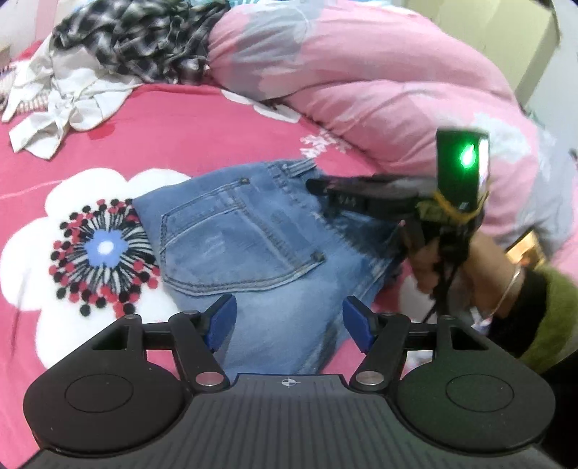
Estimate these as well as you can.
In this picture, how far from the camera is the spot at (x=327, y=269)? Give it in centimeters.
22.7

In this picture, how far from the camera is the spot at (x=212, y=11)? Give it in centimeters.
43.0

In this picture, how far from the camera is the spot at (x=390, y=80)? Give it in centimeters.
39.9

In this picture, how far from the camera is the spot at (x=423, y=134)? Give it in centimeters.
35.9

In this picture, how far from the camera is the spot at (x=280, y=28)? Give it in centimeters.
39.4

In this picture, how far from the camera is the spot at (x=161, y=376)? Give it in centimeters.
5.7

